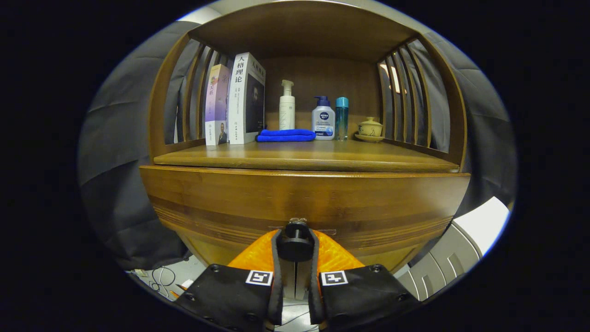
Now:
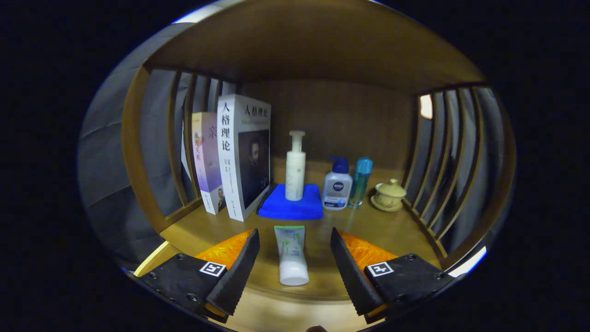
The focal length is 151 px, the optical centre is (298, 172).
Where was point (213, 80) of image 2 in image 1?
[222, 56]
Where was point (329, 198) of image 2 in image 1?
[318, 127]
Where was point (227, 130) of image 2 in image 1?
[241, 70]
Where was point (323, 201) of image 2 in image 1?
[314, 130]
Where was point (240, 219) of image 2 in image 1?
[241, 142]
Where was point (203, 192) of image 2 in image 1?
[209, 122]
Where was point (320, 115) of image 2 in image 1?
[303, 78]
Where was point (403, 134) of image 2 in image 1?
[371, 90]
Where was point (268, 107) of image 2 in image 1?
[264, 71]
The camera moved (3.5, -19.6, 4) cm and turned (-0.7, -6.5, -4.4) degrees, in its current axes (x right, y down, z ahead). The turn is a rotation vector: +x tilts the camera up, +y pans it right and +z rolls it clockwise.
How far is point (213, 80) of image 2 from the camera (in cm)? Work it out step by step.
Same point in image 1: (222, 56)
Lens distortion: too large to triangulate
Estimated depth ~ 26.2 cm
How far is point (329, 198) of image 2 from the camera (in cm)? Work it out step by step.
Same point in image 1: (318, 127)
Lens distortion: too large to triangulate
Estimated depth ~ 32.2 cm
